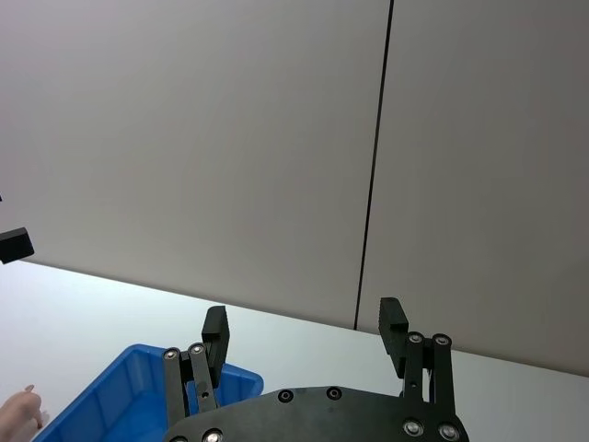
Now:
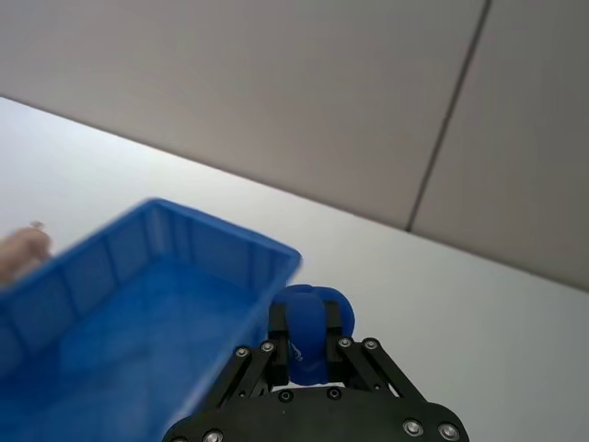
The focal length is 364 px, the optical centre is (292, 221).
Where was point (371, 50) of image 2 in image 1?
[298, 195]
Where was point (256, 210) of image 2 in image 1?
hidden
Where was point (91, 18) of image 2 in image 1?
[65, 184]
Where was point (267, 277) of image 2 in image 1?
[237, 400]
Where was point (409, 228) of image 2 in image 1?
[355, 327]
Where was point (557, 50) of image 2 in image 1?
[427, 189]
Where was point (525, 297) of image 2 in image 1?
[456, 376]
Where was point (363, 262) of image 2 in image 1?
[320, 367]
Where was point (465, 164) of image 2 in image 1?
[387, 271]
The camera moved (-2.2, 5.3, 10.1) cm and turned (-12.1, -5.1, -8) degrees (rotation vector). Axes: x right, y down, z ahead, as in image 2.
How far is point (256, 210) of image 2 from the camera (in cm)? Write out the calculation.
Match in image 1: hidden, so can't triangulate
Depth ≈ 51.0 cm
